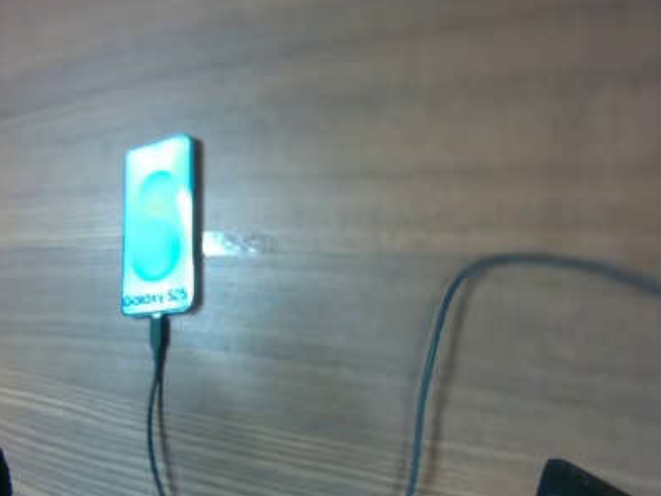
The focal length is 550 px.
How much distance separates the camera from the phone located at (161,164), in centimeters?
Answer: Approximately 45.0 centimeters.
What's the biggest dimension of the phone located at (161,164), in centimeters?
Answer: Best guess, 14.3 centimeters.
